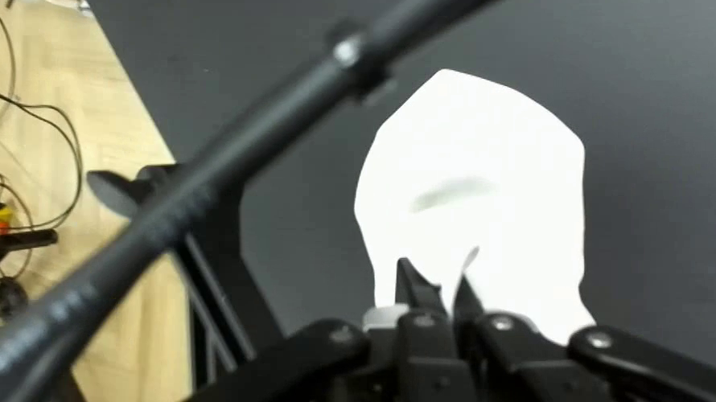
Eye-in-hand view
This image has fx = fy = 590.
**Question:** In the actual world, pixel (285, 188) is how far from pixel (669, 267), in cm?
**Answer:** About 27.1 centimeters

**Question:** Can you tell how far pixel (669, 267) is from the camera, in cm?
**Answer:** About 35.3 centimeters

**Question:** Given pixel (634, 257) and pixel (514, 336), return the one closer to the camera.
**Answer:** Pixel (514, 336)

